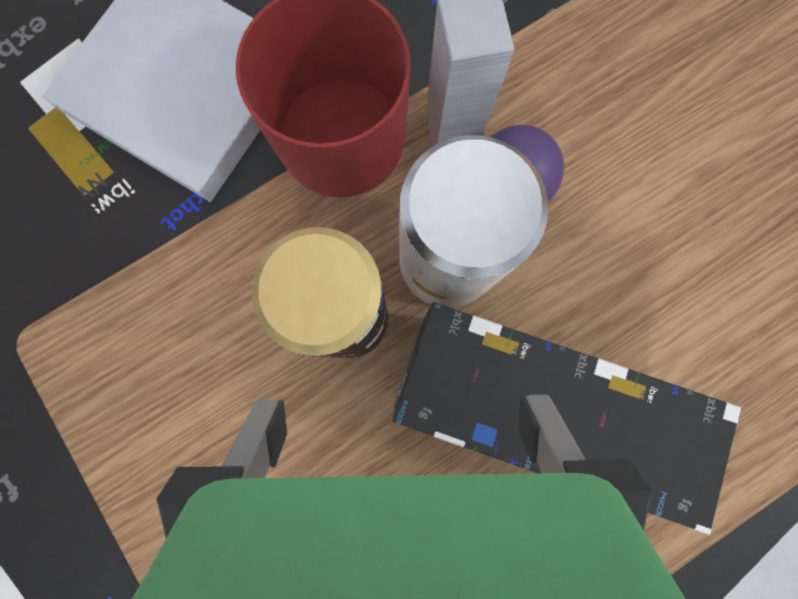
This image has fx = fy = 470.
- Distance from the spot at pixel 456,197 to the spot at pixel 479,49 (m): 0.083 metres
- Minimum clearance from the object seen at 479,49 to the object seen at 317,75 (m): 0.016 metres
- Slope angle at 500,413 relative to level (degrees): 0 degrees
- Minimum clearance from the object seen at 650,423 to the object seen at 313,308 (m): 0.021 metres
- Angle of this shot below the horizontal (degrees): 82 degrees
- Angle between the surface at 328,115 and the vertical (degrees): 90 degrees
